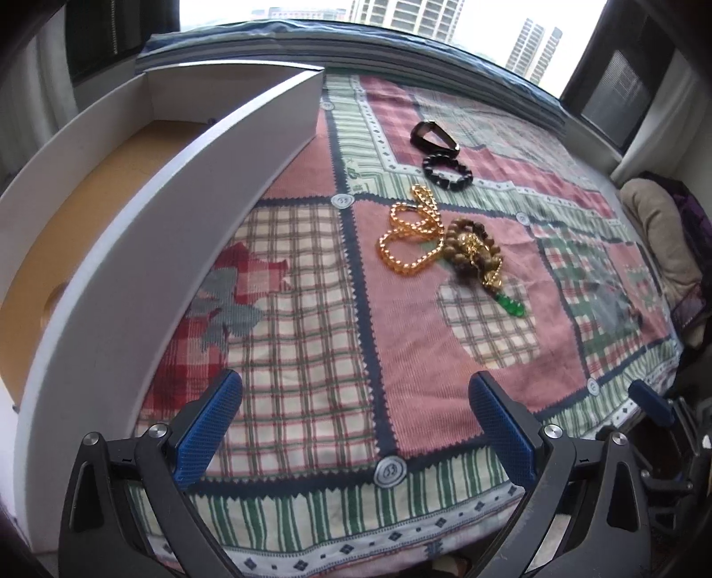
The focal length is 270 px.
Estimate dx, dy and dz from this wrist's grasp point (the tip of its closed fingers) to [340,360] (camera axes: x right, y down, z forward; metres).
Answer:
(-0.009, 0.010, 0.051)

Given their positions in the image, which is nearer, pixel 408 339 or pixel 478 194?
pixel 408 339

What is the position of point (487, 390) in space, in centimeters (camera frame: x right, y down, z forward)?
(5.4, 3.9, 9.7)

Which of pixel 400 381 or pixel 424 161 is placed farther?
pixel 424 161

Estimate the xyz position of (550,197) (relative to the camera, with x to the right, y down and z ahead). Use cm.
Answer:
(34.4, -17.0, 36.9)

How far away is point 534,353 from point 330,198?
24.9 cm

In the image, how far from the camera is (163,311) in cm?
15.2

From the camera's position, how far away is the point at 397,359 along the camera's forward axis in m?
0.190

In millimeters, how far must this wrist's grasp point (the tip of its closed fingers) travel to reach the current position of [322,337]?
63

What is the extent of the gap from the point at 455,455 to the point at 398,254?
6.78 inches

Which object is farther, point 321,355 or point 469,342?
point 469,342

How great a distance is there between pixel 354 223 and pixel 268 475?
216mm

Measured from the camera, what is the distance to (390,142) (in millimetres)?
341

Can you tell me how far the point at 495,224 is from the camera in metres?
0.294

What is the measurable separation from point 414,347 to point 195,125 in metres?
0.410

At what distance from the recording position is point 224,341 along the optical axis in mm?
176

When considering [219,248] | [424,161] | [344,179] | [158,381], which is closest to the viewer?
[158,381]

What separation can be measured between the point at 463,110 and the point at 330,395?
24.24 inches

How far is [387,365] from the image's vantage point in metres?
0.187

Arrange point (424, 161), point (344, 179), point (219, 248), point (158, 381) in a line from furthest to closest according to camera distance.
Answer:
point (424, 161) > point (344, 179) > point (219, 248) > point (158, 381)

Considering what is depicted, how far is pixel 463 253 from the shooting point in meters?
0.246

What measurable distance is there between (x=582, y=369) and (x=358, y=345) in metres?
0.254

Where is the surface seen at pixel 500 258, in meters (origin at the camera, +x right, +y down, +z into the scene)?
(0.152, -0.037, 0.255)

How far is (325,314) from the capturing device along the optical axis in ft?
0.653

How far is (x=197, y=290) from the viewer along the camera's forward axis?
0.623 feet

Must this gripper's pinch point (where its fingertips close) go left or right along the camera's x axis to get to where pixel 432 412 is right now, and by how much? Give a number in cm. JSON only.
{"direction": "right", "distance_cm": 5.4}

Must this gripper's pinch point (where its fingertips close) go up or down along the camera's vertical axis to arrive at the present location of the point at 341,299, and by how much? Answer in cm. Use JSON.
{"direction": "up", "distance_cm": 3.0}
